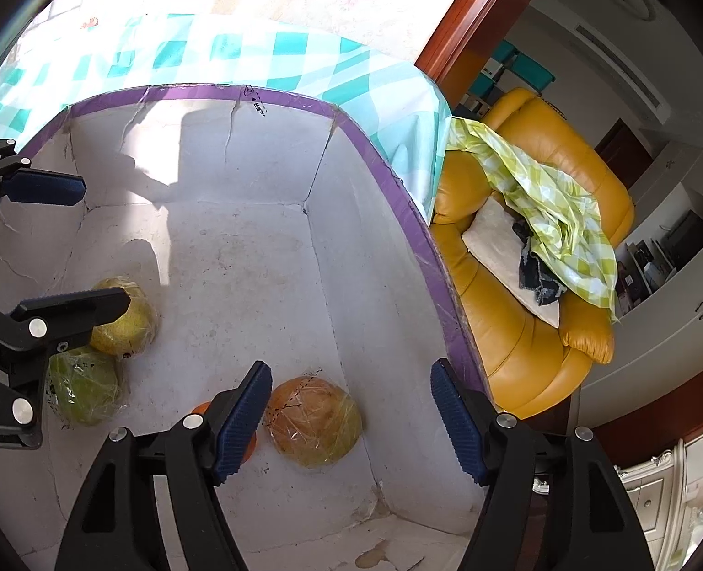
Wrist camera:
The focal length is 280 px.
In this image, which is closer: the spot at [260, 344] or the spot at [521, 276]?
the spot at [260, 344]
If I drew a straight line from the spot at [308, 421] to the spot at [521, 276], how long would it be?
79.3 cm
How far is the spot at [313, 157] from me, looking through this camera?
23.5 cm
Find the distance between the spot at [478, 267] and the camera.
72.8 cm
